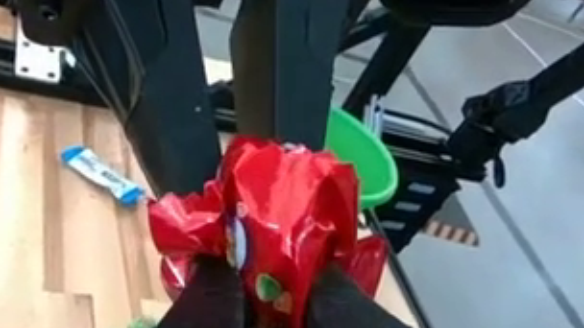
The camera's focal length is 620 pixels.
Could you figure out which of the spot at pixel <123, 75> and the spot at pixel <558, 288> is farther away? the spot at pixel <558, 288>
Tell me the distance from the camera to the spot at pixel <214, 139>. 4.3 inches
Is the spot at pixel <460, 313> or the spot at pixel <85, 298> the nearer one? the spot at pixel <85, 298>
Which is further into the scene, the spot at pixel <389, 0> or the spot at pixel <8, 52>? the spot at pixel <8, 52>
